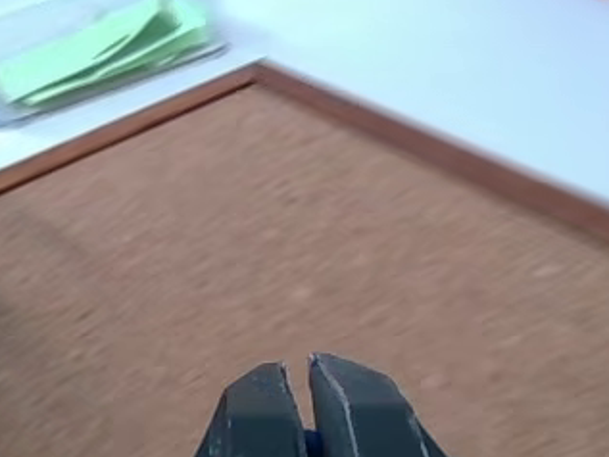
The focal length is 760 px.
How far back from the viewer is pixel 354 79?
393mm

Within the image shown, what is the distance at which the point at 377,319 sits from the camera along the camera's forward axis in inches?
8.91

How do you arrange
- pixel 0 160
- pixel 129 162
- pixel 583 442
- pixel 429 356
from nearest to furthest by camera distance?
pixel 583 442, pixel 429 356, pixel 129 162, pixel 0 160

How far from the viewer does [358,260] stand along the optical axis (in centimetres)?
25.2

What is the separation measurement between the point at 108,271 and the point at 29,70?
0.641 ft

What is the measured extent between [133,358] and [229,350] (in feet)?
0.096

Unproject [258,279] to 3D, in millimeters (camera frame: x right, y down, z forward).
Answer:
(-15, 17, 247)

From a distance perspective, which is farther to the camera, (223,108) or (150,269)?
(223,108)

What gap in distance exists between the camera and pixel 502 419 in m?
0.191

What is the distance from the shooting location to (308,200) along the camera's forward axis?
0.284m

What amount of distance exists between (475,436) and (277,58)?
0.288 meters

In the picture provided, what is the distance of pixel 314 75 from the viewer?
15.89 inches

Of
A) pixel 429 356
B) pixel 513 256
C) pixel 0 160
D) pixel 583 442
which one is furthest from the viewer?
pixel 0 160

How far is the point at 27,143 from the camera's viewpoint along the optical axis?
378mm

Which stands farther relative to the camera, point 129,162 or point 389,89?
point 389,89

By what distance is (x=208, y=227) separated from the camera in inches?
10.83

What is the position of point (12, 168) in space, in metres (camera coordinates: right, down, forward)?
(-0.129, -0.027, 0.326)

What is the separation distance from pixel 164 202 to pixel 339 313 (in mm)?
97

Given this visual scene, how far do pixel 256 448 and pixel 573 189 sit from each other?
0.248 meters

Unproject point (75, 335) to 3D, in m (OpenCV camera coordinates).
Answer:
(-0.073, 0.034, 0.232)

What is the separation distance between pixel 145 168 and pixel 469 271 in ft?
0.480

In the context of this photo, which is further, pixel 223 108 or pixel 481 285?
pixel 223 108

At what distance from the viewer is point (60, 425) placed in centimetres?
20.1
